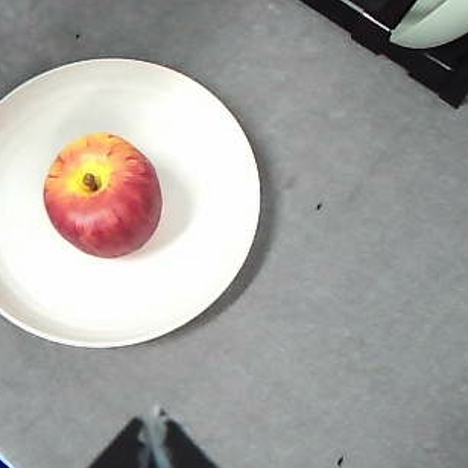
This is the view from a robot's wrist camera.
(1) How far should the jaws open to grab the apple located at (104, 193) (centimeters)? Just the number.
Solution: 7.3
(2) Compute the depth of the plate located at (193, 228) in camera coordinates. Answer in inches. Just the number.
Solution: 17.8
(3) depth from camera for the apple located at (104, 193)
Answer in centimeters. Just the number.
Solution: 39.5
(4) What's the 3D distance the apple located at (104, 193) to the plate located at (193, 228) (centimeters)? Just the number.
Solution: 8.0
